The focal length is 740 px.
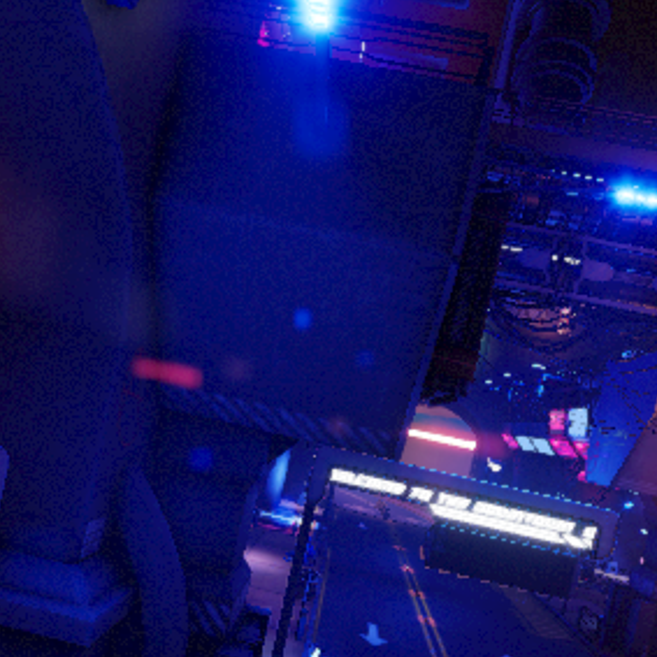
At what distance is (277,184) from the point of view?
12.2 metres

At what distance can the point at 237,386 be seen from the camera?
14431mm

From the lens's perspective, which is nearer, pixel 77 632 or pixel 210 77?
pixel 77 632

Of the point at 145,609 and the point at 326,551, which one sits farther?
the point at 326,551

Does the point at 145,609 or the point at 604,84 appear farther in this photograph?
the point at 604,84

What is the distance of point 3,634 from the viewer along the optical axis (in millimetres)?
11216

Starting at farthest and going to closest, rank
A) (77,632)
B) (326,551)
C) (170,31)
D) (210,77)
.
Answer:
(326,551) > (210,77) > (170,31) > (77,632)

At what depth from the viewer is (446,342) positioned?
14.4 metres

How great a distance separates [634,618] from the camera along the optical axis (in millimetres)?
33041

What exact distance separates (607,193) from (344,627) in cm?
1900

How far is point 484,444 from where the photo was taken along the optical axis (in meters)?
65.1

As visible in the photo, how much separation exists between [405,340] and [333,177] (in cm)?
303

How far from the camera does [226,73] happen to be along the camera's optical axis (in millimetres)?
12415

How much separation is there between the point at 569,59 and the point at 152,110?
57.2 meters

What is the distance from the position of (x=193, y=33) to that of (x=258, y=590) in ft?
76.9

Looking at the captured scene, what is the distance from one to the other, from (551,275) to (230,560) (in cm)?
1849

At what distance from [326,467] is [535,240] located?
1877 centimetres

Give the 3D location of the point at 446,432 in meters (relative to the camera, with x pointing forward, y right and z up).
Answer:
(78.36, 12.31, -11.38)

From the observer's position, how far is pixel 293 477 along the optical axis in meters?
62.4

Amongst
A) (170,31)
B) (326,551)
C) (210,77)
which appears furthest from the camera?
(326,551)

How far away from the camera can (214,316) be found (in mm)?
13471

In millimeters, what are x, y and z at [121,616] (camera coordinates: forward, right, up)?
(12506, -3667, -5114)

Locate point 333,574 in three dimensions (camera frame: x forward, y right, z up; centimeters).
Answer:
(3740, 17, -1286)
